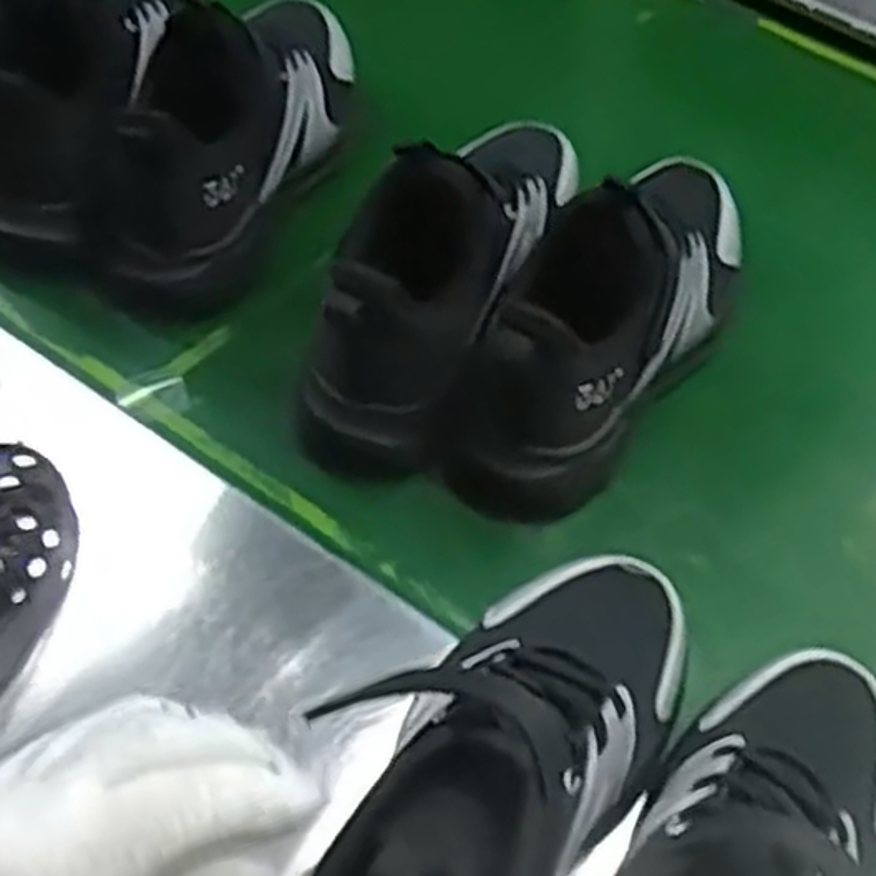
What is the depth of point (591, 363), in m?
0.562
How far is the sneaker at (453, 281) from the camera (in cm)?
62.5
